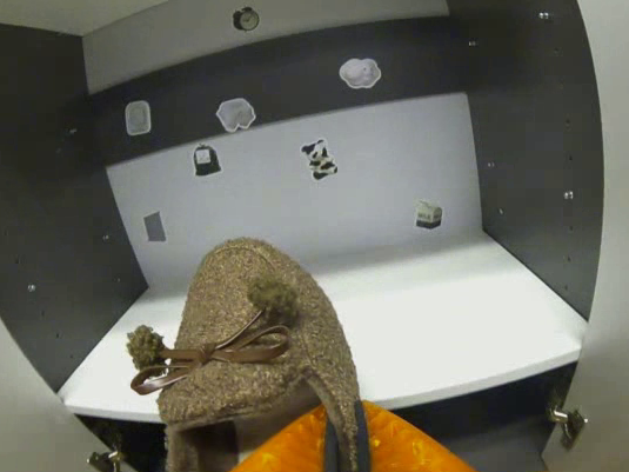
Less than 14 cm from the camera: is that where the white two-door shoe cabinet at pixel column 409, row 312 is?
nope
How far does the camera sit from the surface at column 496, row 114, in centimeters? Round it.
35
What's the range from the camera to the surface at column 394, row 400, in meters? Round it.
0.25
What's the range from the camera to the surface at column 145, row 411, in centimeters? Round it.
27
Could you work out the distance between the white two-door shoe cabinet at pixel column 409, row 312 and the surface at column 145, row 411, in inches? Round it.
11
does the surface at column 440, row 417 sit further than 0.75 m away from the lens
nope
